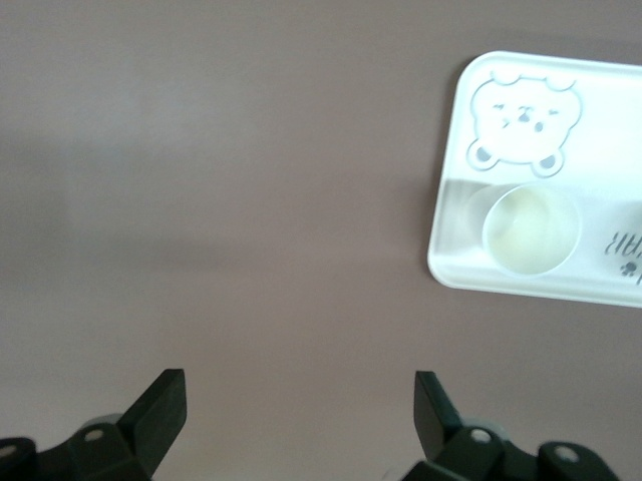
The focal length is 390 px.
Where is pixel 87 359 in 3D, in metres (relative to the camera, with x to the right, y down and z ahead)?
(-0.268, 0.130, 0.437)

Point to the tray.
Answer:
(612, 130)

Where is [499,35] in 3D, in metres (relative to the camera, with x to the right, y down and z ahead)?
(0.156, -0.187, 0.345)

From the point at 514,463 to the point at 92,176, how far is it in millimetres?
421

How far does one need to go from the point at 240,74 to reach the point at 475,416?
43.9cm

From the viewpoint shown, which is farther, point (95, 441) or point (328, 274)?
point (328, 274)

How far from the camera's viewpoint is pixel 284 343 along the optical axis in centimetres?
42.4

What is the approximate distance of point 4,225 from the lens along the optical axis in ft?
1.320

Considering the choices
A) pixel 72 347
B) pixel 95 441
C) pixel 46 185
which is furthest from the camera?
pixel 72 347

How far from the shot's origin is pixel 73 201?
0.394 metres

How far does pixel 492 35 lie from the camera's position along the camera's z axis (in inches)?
13.58

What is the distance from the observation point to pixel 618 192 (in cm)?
37.1

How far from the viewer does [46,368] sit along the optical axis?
0.442m

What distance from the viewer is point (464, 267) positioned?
15.25 inches

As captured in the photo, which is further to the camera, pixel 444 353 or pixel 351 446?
pixel 351 446

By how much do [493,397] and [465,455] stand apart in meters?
0.386

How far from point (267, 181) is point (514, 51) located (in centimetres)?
25.6

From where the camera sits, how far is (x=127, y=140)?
37.7cm
